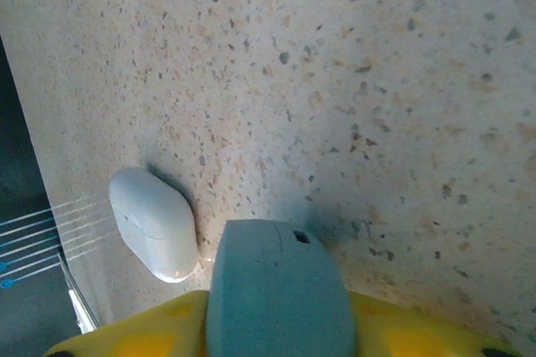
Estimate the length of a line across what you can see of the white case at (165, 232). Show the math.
Real size ≈ 5.9 cm
Edges: (114, 174), (195, 266)
Apparent size = √((195 − 114)² + (266 − 174)²) = 123 px
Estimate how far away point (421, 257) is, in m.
0.08
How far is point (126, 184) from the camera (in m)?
0.17
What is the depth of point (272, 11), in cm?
9.4
